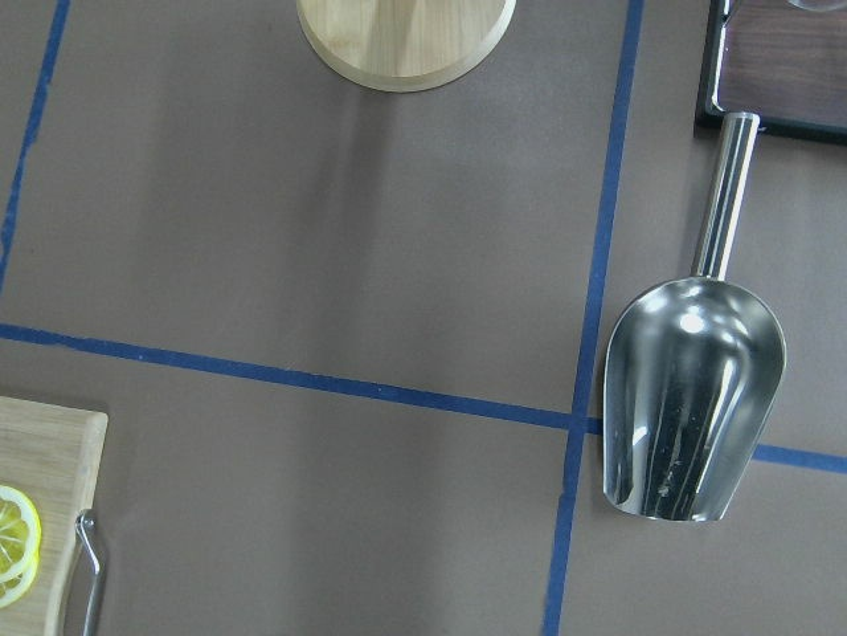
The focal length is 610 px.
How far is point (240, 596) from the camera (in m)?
0.39
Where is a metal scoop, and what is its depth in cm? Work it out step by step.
Location: (695, 361)
Endpoints: (641, 296), (783, 345)
Apparent size = √((783 − 641)² + (345 − 296)²) = 150 px
True size ≈ 8.2 cm
Distance from the camera = focal length × true size / apparent size = 610 × 8.2 / 150 = 33.3 cm
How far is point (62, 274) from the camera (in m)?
0.42
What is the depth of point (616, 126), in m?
0.40
